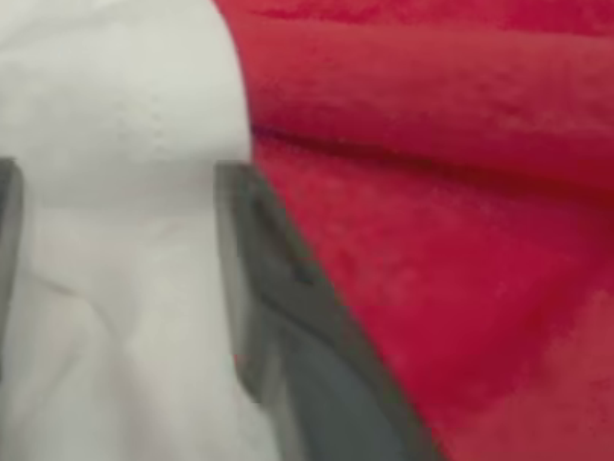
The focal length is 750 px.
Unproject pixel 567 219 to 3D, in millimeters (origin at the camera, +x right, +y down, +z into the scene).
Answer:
(42, -3, 144)

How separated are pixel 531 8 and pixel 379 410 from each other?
116mm

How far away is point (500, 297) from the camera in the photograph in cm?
13.5

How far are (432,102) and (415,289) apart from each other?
3.0 centimetres

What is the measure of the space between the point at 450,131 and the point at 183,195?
0.154 feet

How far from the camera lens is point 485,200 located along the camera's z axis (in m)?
0.14

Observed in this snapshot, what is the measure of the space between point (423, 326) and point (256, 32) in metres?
0.05

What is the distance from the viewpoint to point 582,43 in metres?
0.13

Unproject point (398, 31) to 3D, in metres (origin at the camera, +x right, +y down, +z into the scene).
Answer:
(0.015, -0.033, 0.132)

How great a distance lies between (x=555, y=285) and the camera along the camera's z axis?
0.453 feet

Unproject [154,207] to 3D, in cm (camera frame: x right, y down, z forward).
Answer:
(-2.2, -0.3, 11.2)

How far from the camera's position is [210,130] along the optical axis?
0.11m

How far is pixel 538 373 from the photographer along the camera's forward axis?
12.6 cm

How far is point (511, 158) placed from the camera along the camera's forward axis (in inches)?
5.33

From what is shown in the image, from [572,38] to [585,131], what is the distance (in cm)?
1.5

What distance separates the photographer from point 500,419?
12.0 centimetres

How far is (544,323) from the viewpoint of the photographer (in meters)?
0.13
